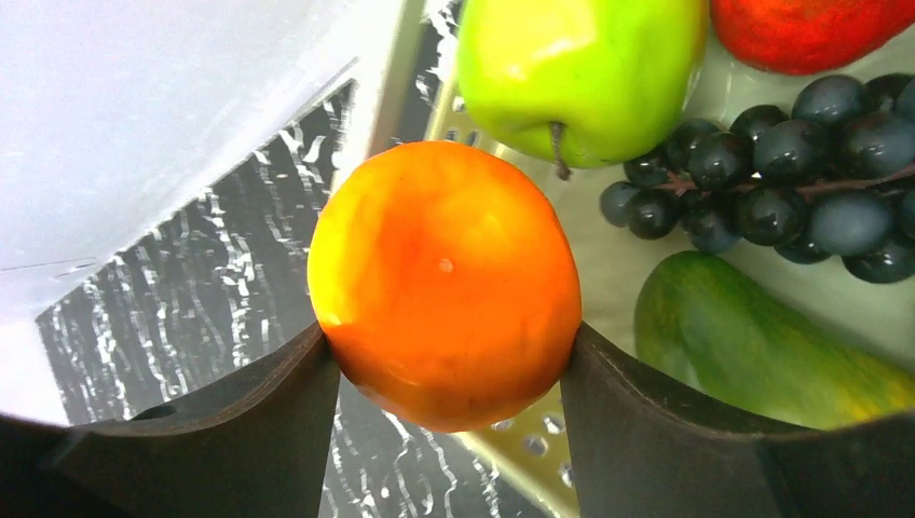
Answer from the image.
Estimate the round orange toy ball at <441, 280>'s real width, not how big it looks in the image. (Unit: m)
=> 0.067 m.
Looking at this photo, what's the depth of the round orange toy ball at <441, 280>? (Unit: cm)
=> 11.5 cm.
